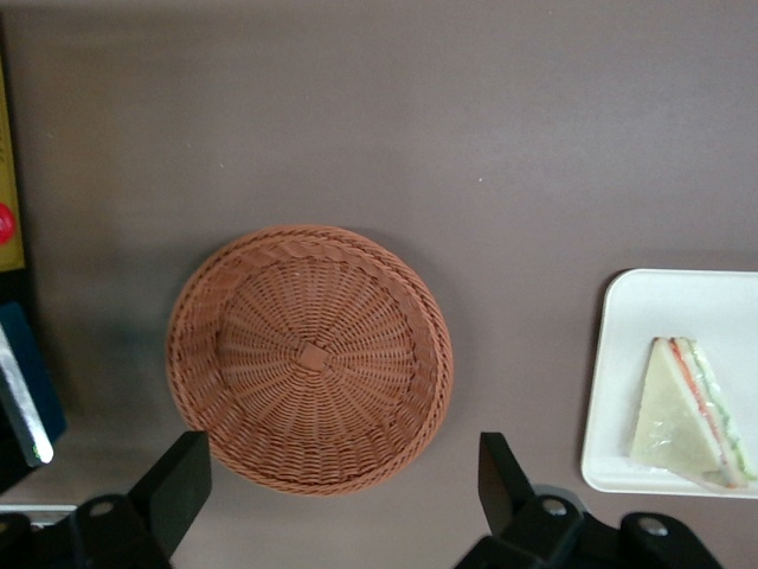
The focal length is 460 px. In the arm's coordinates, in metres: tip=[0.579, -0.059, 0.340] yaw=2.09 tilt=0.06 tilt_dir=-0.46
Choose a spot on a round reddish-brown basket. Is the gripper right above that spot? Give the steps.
Round reddish-brown basket: at (309, 357)
Where the gripper would land: (383, 281)
Error right in the picture ≈ -0.081 m
Error up in the picture ≈ -0.086 m
Picture right, in the arm's axes = (cos(yaw), sin(yaw)) = (cos(2.09), sin(2.09)) = (-0.496, 0.868)
Picture up, in the arm's axes = (-sin(yaw), cos(yaw)) = (-0.868, -0.496)
Move = error right × picture right + error up × picture up = -0.081 × (-0.496, 0.868) + (-0.086) × (-0.868, -0.496) = (0.115, -0.028) m
Target = tip + move = (0.579, -0.059) + (0.115, -0.028) = (0.694, -0.087) m
Length of the move = √(0.115² + (-0.028)²) = 0.118 m
Lined up (within 0.02 m)? 0.118 ≥ 0.02, so no
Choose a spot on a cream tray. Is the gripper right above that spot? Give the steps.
Cream tray: at (623, 357)
Where the gripper would land: (383, 281)
Error right in the picture ≈ 0.263 m
Error up in the picture ≈ -0.089 m
Picture right, in the arm's axes = (cos(yaw), sin(yaw)) = (cos(2.09), sin(2.09)) = (-0.496, 0.868)
Picture up, in the arm's axes = (-sin(yaw), cos(yaw)) = (-0.868, -0.496)
Move = error right × picture right + error up × picture up = 0.263 × (-0.496, 0.868) + (-0.089) × (-0.868, -0.496) = (-0.053, 0.272) m
Target = tip + move = (0.579, -0.059) + (-0.053, 0.272) = (0.526, 0.213) m
Length of the move = √((-0.053)² + 0.272²) = 0.277 m
Lined up (within 0.02 m)? 0.277 ≥ 0.02, so no
